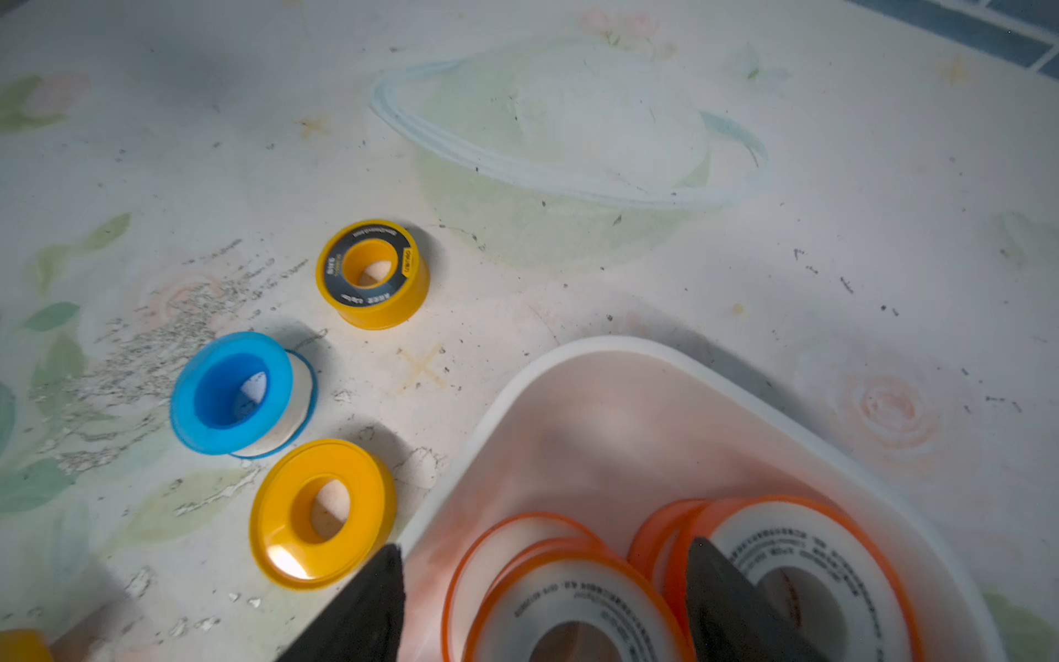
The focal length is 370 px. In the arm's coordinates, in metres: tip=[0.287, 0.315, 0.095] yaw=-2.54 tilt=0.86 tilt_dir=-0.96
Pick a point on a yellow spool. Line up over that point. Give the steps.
Yellow spool: at (376, 304)
Where the gripper would land: (537, 548)
Gap right in the picture ~ -0.082 m
Gap up in the picture ~ 0.099 m
Picture right, in the arm's axes = (cos(yaw), sin(yaw)) = (cos(-2.54), sin(-2.54)) = (-0.824, -0.566)
Picture up, in the arm's axes = (-sin(yaw), cos(yaw)) = (0.566, -0.824)
Move = gap right * picture right + gap up * picture up = -0.082 * (-0.824, -0.566) + 0.099 * (0.566, -0.824) = (0.124, -0.035) m
Target = tip + move = (0.287, 0.315) + (0.124, -0.035) = (0.411, 0.280) m
Distance to move = sqrt(0.124**2 + (-0.035)**2) = 0.129 m
Lined up before the move (within 0.02 m)? 0.129 >= 0.02, so no
